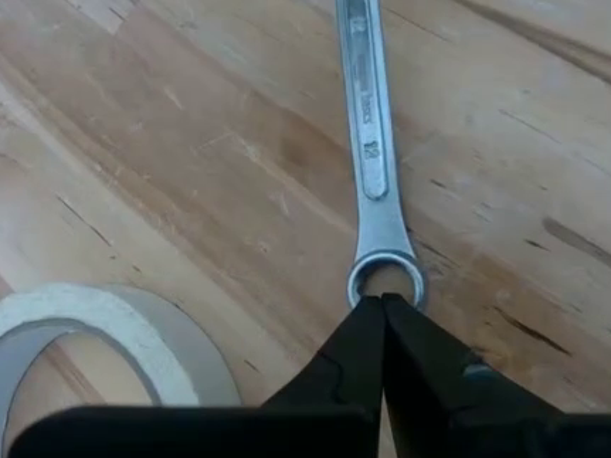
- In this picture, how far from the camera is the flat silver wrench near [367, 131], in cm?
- 10.8 centimeters from the camera.
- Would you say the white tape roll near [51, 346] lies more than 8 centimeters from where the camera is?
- yes
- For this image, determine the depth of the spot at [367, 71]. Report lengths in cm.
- Depth: 11.0 centimeters.
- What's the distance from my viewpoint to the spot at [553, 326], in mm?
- Looks like 94 millimeters.
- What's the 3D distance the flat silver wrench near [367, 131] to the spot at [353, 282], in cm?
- Approximately 3.6 centimeters.
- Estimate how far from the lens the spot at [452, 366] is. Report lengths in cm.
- Depth: 6.8 centimeters.
